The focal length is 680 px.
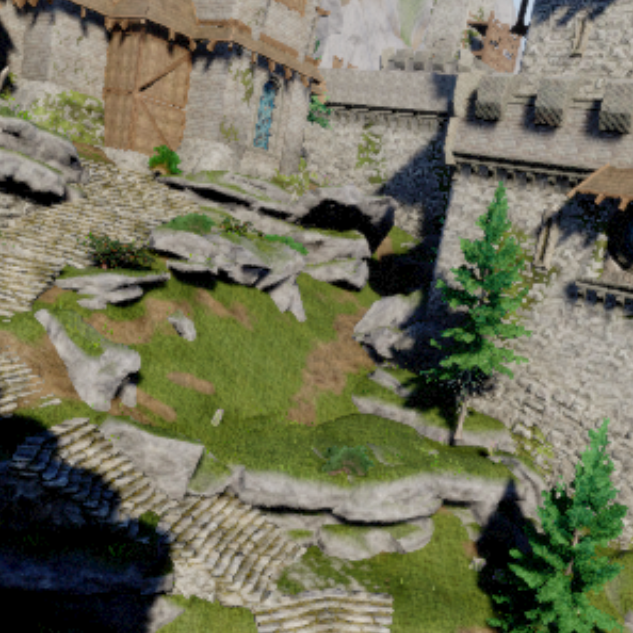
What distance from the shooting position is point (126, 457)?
22426mm

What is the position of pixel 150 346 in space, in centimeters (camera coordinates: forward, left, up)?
(2674, 587, -125)

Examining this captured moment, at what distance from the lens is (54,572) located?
60.0ft

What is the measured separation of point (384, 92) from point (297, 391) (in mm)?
30220

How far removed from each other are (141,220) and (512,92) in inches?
665

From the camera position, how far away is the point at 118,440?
74.5 feet

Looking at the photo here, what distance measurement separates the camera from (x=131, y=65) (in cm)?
3929

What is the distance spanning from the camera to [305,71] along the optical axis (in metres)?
42.1

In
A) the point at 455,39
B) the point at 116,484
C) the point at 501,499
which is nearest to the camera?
the point at 116,484

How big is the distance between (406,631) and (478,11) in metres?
71.4

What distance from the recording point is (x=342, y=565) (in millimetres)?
22671

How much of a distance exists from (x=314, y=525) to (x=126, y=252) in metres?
12.8

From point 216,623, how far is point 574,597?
1110 cm

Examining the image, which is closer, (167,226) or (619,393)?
(619,393)

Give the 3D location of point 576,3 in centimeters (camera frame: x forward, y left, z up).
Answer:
(3441, -1332, 1577)

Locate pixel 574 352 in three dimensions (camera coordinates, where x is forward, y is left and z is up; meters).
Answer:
(28.23, -11.28, -1.59)

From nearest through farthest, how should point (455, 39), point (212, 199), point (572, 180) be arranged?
point (572, 180)
point (212, 199)
point (455, 39)

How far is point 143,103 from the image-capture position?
39.3 m

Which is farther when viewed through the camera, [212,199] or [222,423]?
[212,199]

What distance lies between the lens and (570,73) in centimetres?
3449

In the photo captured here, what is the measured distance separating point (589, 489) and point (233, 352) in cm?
1551

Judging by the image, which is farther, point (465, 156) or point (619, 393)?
point (465, 156)

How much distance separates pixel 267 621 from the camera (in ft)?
64.9
